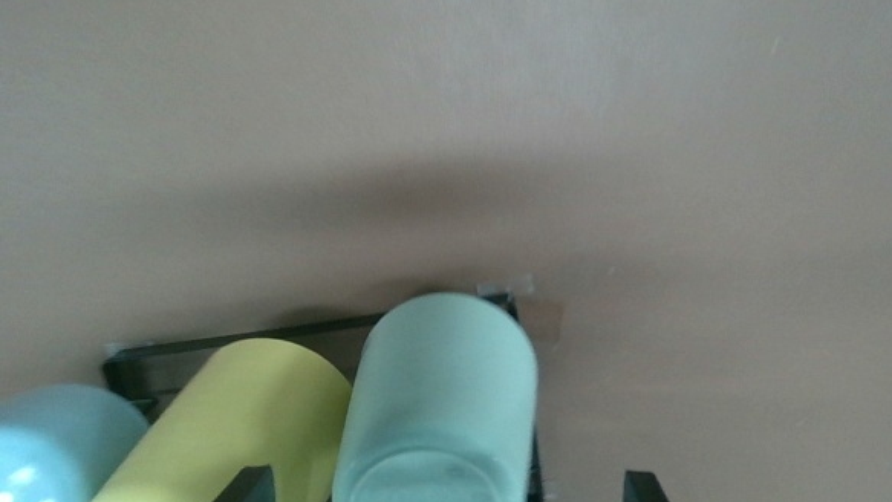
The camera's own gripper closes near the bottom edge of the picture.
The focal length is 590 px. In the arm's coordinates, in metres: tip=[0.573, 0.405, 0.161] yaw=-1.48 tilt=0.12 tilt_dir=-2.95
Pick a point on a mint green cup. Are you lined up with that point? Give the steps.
Mint green cup: at (436, 436)
Spot straight below the gripper: (455, 473)
Error right in the image ≈ -0.005 m
Error up in the image ≈ 0.011 m
Image right, in the arm's axes = (cos(yaw), sin(yaw)) = (cos(-1.48), sin(-1.48)) = (0.091, -0.996)
Image up, in the arm's axes = (-sin(yaw), cos(yaw)) = (0.996, 0.091)
Move = error right × image right + error up × image up = -0.005 × (0.091, -0.996) + 0.011 × (0.996, 0.091) = (0.011, 0.006) m
New position = tip + move = (0.573, 0.405) + (0.011, 0.006) = (0.584, 0.411) m
Distance to move = √(0.011² + 0.006²) = 0.013 m
Lined up (within 0.02 m)? 0.013 < 0.02, so yes
